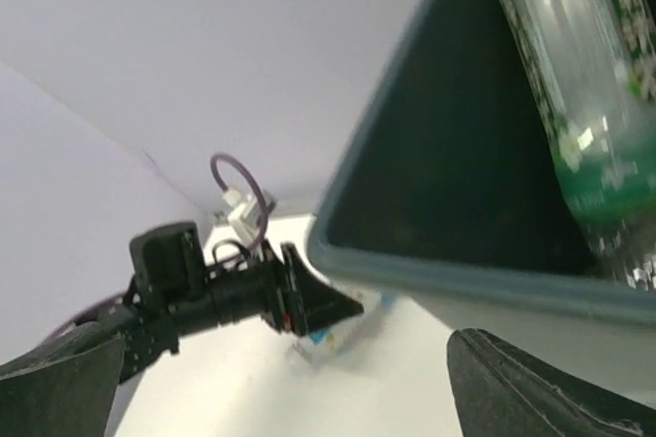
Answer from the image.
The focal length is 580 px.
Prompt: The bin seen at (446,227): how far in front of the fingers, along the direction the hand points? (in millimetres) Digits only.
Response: 125

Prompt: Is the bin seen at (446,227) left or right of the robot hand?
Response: right

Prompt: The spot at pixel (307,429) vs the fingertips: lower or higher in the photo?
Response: lower

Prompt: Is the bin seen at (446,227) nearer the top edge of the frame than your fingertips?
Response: yes

